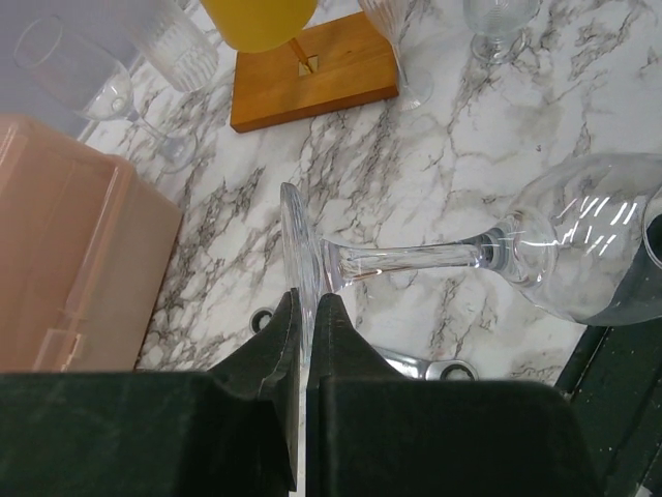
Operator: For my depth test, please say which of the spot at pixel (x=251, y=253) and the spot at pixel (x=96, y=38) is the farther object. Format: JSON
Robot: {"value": "spot at pixel (x=96, y=38)"}
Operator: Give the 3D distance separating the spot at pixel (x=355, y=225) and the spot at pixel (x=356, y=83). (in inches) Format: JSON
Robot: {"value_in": 6.5}
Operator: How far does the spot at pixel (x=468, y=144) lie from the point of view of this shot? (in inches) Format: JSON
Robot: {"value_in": 16.4}
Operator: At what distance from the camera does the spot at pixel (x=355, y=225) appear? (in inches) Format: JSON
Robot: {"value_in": 17.0}
